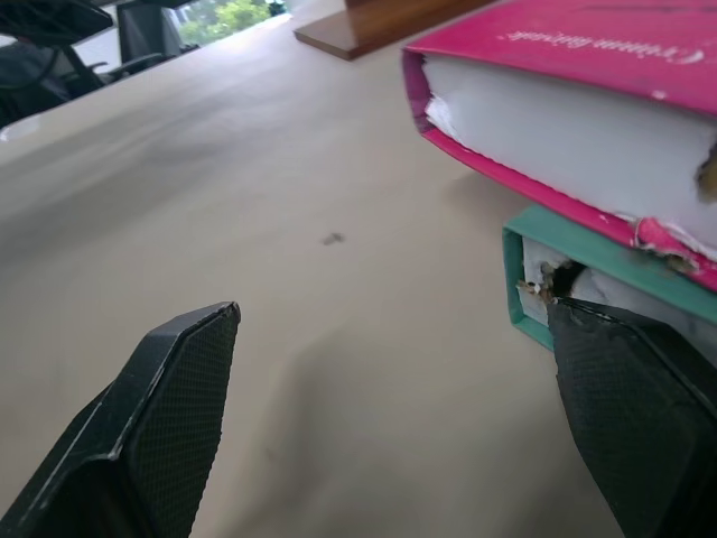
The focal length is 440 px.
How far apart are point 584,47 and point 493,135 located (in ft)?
0.09

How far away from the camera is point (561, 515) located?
7.5cm

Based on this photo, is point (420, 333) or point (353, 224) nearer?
point (420, 333)

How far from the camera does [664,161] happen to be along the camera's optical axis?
7.3 centimetres

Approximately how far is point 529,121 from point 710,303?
0.05 meters

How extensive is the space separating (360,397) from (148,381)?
5.5 cm

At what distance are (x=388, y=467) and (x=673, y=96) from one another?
0.08 metres

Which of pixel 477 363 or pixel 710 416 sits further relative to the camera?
pixel 477 363

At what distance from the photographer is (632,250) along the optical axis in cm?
8.5

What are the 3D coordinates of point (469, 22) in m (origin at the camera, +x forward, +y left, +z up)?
(0.128, -0.035, 0.072)

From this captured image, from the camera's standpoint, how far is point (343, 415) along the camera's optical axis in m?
0.10

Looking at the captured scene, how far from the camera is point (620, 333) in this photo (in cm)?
7.3

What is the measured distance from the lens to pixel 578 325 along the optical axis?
0.281ft

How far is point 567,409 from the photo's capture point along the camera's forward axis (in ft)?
0.29

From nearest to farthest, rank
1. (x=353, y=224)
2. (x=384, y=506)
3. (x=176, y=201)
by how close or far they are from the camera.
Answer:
1. (x=384, y=506)
2. (x=353, y=224)
3. (x=176, y=201)

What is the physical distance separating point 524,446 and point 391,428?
0.03m

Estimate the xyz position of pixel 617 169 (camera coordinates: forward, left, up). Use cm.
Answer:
(8.2, -5.0, 1.9)

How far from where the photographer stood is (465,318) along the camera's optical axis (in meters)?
0.12

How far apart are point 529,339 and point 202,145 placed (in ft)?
0.82

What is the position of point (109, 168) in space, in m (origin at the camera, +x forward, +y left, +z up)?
(0.312, 0.172, 0.071)

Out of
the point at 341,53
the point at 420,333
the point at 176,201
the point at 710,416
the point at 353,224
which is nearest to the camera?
the point at 710,416

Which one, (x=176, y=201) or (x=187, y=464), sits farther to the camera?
(x=176, y=201)

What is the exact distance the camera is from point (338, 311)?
0.426ft
